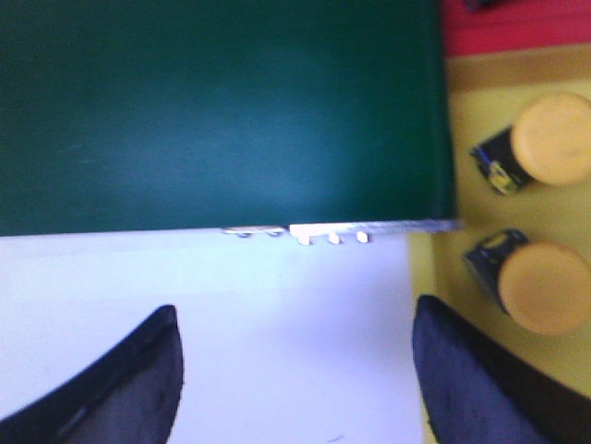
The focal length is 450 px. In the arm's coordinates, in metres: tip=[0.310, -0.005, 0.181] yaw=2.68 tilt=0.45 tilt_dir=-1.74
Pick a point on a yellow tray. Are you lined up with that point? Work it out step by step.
Yellow tray: pixel (491, 85)
Spot straight below the gripper: (338, 281)
Error right in the picture ≈ 0.092 m
Error up in the picture ≈ 0.114 m
Picture right, in the arm's axes = (cos(yaw), sin(yaw)) = (cos(2.68), sin(2.68)) = (-0.895, 0.445)
Picture up, in the arm's axes = (-sin(yaw), cos(yaw)) = (-0.445, -0.895)
Move = error right × picture right + error up × picture up = 0.092 × (-0.895, 0.445) + 0.114 × (-0.445, -0.895) = (-0.133, -0.061) m
New position = tip + move = (0.310, -0.005) + (-0.133, -0.061) = (0.177, -0.066) m
Length of the move = √((-0.133)² + (-0.061)²) = 0.146 m
Lined up (within 0.02 m)? 0.146 ≥ 0.02, so no
